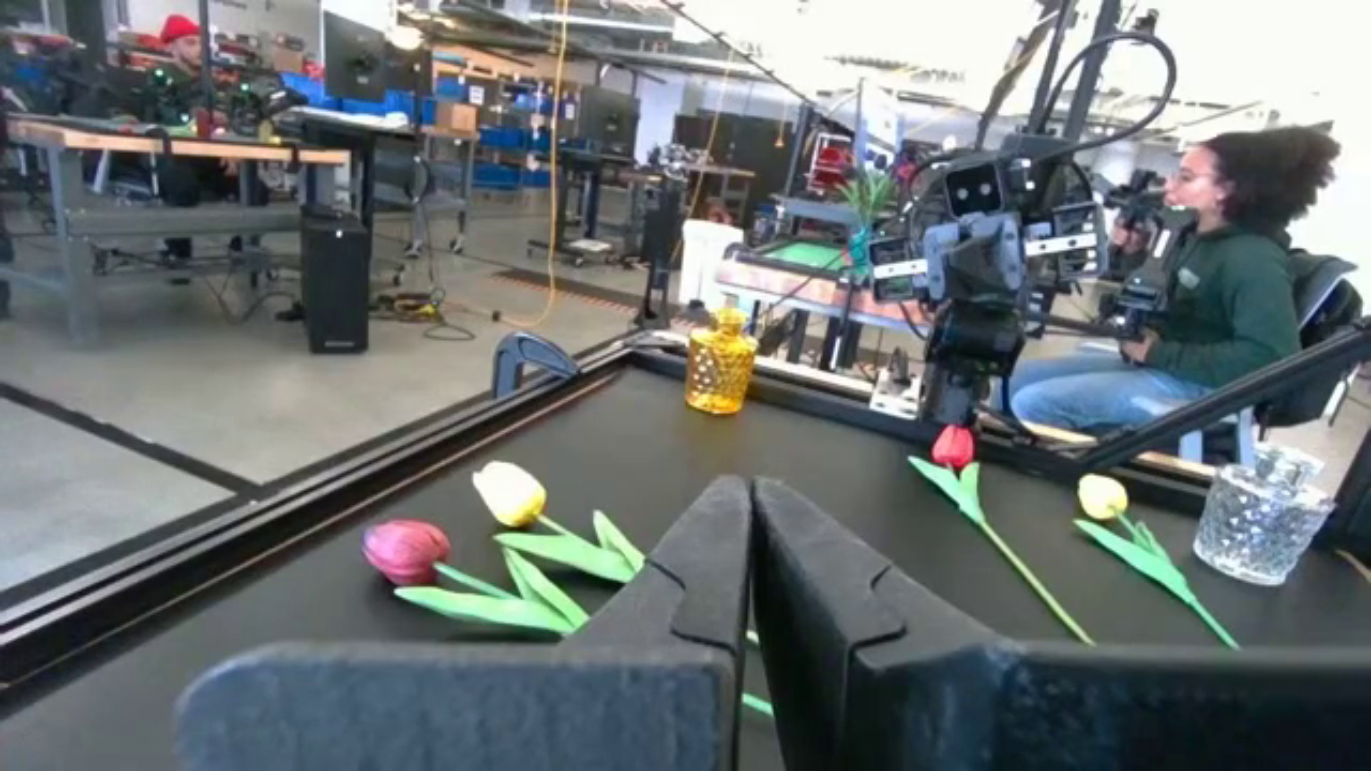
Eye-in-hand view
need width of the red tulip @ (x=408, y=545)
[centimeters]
roughly 4 cm
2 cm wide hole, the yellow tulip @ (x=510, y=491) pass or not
no
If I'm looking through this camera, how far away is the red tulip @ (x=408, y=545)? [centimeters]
roughly 36 cm
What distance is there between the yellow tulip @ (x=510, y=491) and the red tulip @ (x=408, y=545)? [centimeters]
roughly 8 cm
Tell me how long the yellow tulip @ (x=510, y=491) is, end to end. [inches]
roughly 2 in
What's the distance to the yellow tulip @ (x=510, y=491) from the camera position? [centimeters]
roughly 44 cm
